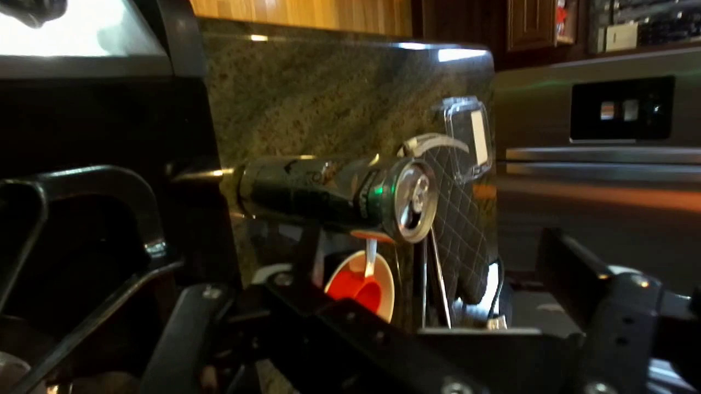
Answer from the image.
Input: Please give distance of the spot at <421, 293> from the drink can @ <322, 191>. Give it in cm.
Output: roughly 30.4 cm
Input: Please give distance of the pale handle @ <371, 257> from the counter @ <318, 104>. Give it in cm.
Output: roughly 16.0 cm
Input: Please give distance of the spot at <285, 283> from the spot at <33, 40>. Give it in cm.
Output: roughly 22.6 cm
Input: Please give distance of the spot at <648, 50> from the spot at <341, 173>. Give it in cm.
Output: roughly 156.1 cm
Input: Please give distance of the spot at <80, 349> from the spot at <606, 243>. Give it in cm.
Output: roughly 188.7 cm
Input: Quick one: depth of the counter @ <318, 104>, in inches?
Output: The camera is 15.7 in from the counter @ <318, 104>.
